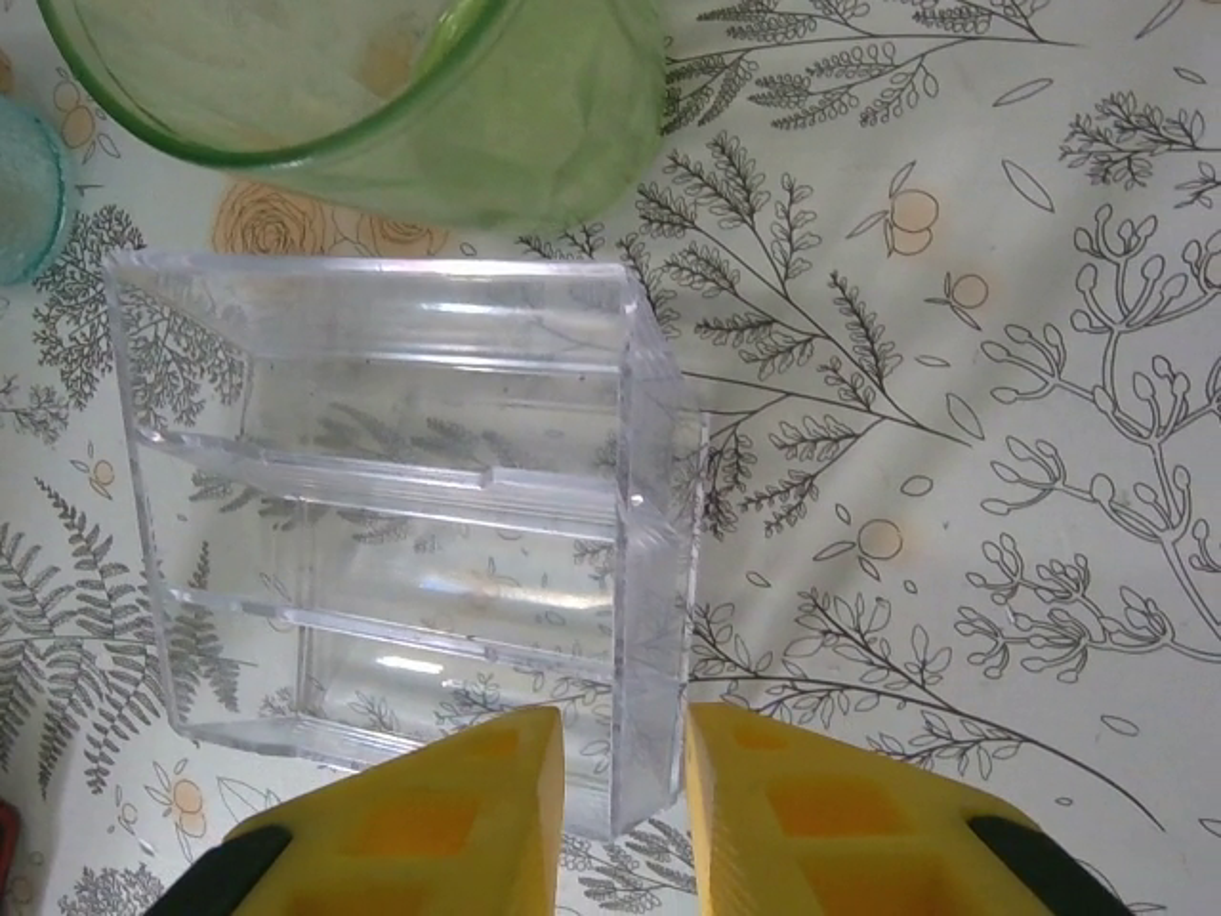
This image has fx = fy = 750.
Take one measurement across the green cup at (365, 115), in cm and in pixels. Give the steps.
Physical size ≈ 9.8 cm
Opposite edges: (111, 115), (659, 115)
Apparent size = 659 - 111 = 548 px
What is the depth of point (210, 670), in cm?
21.4
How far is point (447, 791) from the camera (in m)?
0.071
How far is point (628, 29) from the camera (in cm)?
12.4
